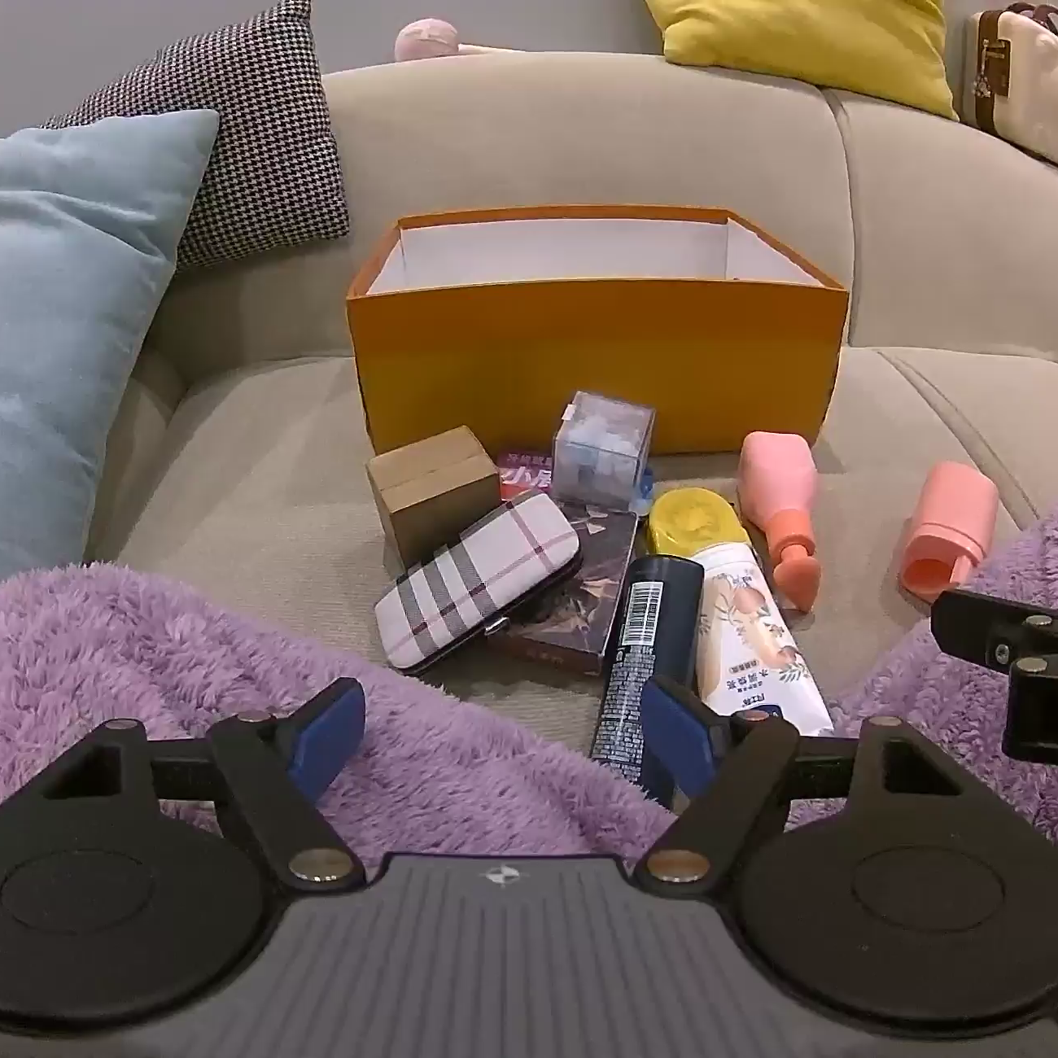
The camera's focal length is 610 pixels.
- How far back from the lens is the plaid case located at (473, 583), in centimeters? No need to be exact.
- Around 27 cm.
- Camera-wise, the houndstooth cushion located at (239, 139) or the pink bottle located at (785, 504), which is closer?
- Should be the pink bottle.
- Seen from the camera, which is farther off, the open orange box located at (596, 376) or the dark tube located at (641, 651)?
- The open orange box, by depth.
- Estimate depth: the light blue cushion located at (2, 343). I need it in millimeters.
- The light blue cushion located at (2, 343) sits about 279 mm away.
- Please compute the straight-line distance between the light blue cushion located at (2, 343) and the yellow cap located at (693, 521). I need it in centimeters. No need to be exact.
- Estimated: 45 cm.
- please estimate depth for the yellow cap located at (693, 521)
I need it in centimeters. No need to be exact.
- I'd estimate 31 cm.
